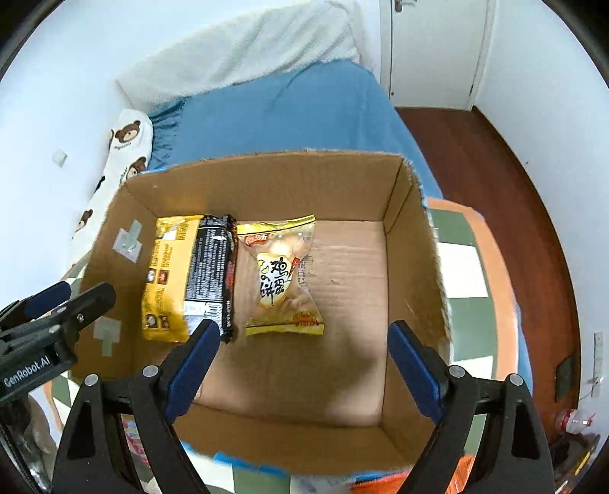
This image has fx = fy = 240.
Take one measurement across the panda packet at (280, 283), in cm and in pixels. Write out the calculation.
Real size ≈ 11.0 cm
Edge pixels: (276, 223), (284, 331)
Size in pixels = √((284 - 276)² + (331 - 223)²) = 108 px
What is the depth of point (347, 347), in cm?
22.8
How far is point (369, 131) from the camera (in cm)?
74.6
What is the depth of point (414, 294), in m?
0.18
